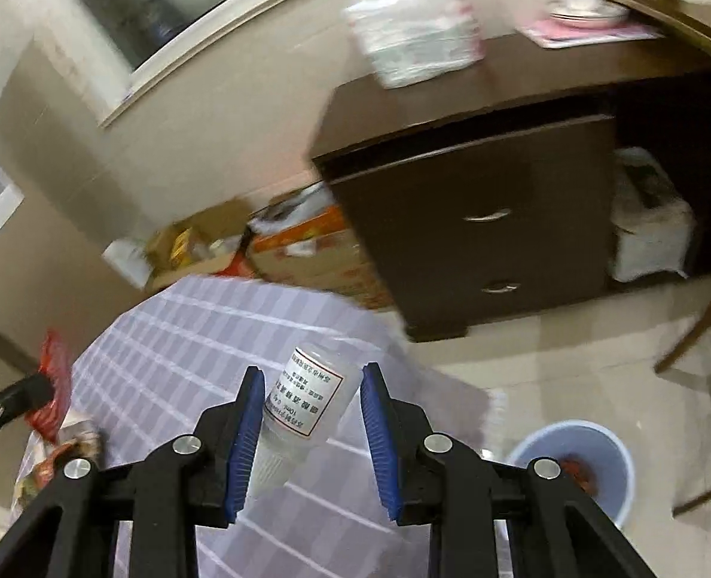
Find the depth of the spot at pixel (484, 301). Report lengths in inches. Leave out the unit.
36.5

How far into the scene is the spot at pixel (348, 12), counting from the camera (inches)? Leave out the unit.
24.4

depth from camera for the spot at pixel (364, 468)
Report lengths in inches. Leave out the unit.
8.0

